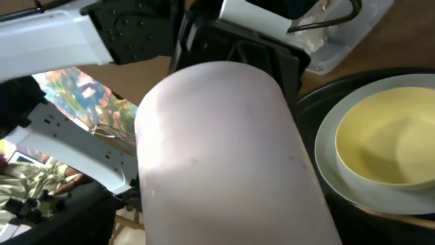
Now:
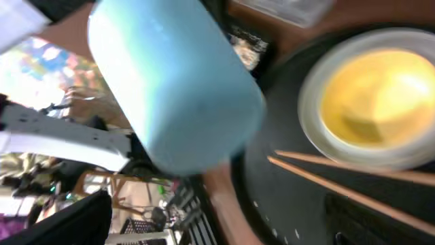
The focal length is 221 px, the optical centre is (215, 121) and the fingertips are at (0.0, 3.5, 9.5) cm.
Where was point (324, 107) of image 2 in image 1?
[339, 142]
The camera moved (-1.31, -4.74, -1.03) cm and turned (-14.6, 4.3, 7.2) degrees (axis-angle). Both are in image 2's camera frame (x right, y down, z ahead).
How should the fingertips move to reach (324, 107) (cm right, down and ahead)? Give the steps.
In image 1: (339, 142)
Lens distortion: small
Corrected for the turn = (339, 142) rotated by (14.6, -4.3, -7.2) degrees = (318, 71)
Disparity in y = 71 - 107 = -36 px
Pixels from centre = 71 - 121 = -50 px
Depth = (focal length * move down - pixels from centre * move ahead) / disparity = (221 * (-4.74) - (-50) * (-1.03)) / (-36) = (-1047.54 - 51.5) / (-36) = -1099.04 / (-36) = 30.5 cm
Right of the camera = (x - centre x) * depth / focal length = (324 - 215) * 30.5 / 221 = 15.0 cm
Down from the camera = (y - centre y) * depth / focal length = (107 - 121) * 30.5 / 221 = -1.9 cm
Offset = (right, down, depth) - fingertips = (15.0, -1.9, 30.5) - (0.0, 3.5, 9.5) = (15.0, -5.4, 21.0) cm
Between the fingers? no
